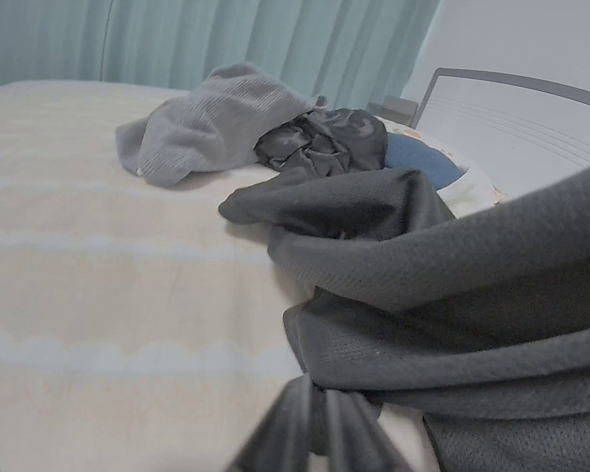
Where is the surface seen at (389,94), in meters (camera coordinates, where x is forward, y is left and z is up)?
(1.376, -0.567, 0.881)

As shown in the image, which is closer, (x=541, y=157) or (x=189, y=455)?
(x=189, y=455)

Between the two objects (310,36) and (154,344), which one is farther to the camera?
(310,36)

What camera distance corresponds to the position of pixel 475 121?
2.481 feet

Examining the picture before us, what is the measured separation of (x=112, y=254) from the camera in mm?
132

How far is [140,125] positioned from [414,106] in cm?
132.7

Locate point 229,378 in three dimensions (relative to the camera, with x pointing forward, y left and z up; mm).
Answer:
(95, 28, -59)

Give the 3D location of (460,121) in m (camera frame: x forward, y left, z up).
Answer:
(0.829, -0.643, 0.467)

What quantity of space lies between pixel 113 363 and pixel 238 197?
116mm

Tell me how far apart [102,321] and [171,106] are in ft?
0.697

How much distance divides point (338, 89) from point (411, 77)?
439mm

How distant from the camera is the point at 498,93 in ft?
2.148

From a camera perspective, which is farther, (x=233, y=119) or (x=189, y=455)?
(x=233, y=119)

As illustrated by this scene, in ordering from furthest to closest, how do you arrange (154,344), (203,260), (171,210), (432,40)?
1. (432,40)
2. (171,210)
3. (203,260)
4. (154,344)

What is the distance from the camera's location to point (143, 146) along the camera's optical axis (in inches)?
8.04

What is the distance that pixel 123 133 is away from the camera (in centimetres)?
23.1

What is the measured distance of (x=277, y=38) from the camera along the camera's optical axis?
111.7 cm

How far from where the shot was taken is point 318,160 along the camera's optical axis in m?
0.313

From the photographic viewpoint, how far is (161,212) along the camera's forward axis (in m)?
0.180

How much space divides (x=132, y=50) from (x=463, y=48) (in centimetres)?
162.5

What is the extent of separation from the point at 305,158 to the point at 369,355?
0.269 m

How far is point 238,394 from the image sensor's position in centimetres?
9.0

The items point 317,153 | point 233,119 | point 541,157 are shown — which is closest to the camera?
point 233,119
